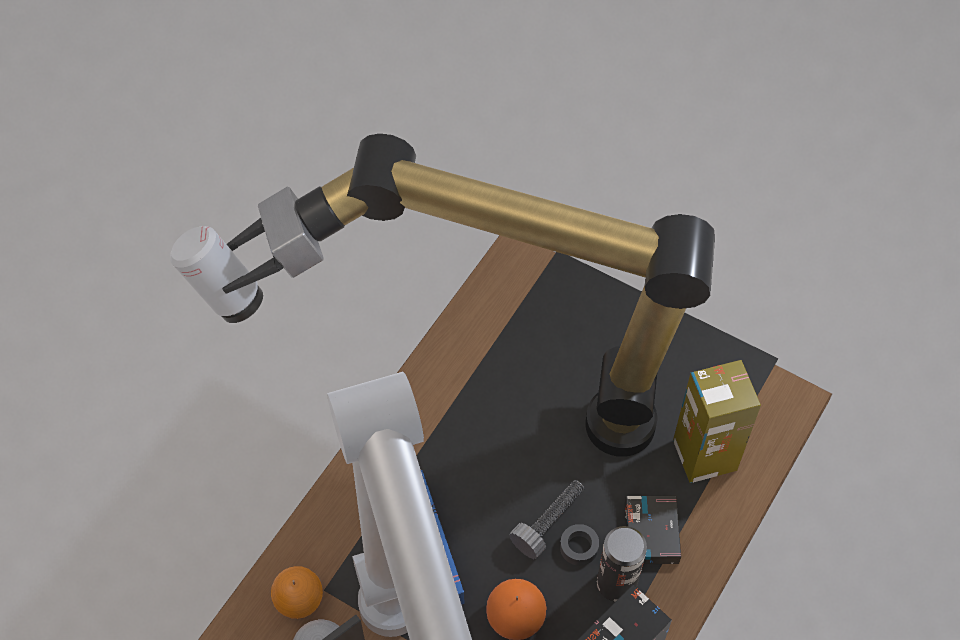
Figure out whether the box located at (715,420) or pixel (606,289) is nearer the camera. Answer: the box located at (715,420)
I'd like the distance from the camera to pixel (632,571). In feet, please. Round it. Answer: 6 feet
whats closer to the camera the can located at (621,562) or pixel (696,353) Answer: the can located at (621,562)
Distance of the jar located at (215,273) from the lens? In feet, please. Round it. Answer: 6 feet
distance camera pixel (156,154)
In feet, please. Round it. Answer: 11 feet
Depth estimate for pixel (776,55), please. In feet, please. Round it. Answer: 12 feet
